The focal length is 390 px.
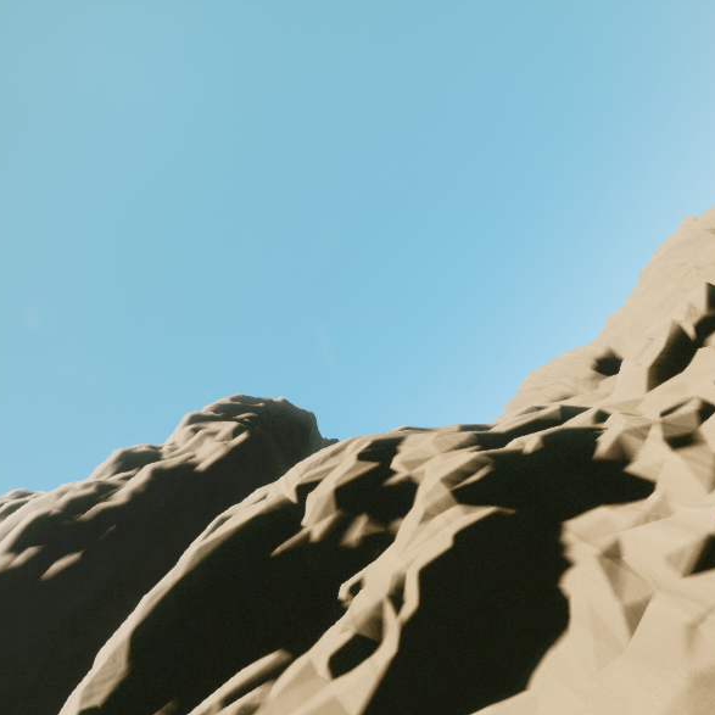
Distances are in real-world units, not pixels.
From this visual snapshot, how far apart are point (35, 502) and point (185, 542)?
13333 millimetres

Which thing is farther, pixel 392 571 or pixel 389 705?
pixel 392 571

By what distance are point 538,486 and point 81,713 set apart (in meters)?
13.4

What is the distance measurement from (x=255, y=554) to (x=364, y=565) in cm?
364

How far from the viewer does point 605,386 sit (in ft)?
75.3

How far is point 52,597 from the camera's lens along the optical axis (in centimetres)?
2266

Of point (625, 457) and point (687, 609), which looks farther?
point (625, 457)

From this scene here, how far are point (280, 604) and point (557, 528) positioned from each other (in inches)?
311

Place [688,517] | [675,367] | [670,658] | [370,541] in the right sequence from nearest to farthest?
1. [670,658]
2. [688,517]
3. [370,541]
4. [675,367]

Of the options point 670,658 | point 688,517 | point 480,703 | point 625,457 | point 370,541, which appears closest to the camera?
point 670,658

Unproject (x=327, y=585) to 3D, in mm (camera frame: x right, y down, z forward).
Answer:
(-893, 6700, 11246)

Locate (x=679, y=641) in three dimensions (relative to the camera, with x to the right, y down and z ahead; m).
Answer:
(5.33, 4.73, 6.33)

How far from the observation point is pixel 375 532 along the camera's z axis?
11771mm

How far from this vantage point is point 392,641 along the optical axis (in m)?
8.27

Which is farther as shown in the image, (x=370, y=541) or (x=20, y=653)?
(x=20, y=653)

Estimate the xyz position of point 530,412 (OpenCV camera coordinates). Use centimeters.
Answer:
(686, 223, 1539)

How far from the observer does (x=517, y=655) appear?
8017 millimetres

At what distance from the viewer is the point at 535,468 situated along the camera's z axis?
11.0 m

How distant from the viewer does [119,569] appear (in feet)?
80.1

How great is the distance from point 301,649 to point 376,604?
2.45 metres

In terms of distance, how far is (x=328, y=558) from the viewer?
38.8 feet

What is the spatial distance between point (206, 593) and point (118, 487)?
78.5ft

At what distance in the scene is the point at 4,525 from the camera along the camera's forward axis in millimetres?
28391
